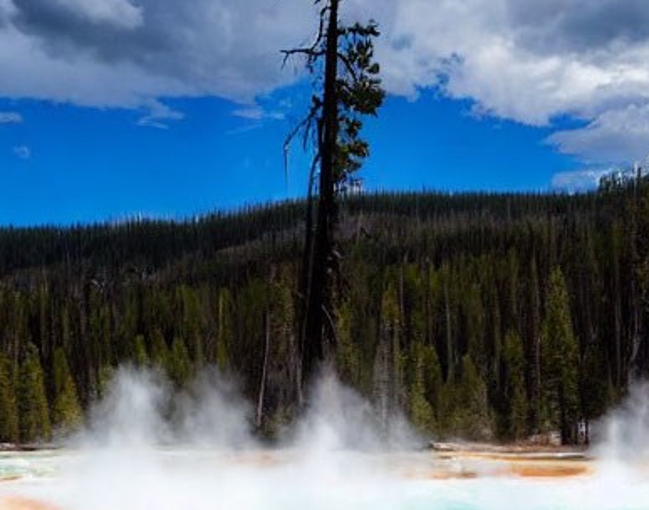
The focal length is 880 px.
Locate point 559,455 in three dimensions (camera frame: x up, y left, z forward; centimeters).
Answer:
(-816, -954, 3461)

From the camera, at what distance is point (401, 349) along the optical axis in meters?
67.8

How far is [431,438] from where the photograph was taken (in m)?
51.2

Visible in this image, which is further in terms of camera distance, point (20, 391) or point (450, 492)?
point (20, 391)

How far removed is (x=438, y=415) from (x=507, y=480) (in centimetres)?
3126

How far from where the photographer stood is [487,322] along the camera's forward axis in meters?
69.3

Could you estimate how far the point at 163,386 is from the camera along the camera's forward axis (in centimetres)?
6731

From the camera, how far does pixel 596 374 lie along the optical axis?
162 ft

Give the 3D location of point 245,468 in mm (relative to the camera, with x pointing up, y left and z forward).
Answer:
(-6045, 2188, 24736)

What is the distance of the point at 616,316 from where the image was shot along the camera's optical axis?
57.1 metres

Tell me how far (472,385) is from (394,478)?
3300 cm

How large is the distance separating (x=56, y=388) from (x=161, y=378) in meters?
8.73

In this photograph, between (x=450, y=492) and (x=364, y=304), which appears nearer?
(x=450, y=492)

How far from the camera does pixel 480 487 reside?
22.1 m

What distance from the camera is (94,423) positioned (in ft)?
208

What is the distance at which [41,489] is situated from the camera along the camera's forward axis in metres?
27.5

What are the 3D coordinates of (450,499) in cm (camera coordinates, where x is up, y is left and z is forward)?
(-572, -294, 2005)

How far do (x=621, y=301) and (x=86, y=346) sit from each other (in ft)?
152

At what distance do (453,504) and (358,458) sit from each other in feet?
11.1

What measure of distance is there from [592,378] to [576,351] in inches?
71.2
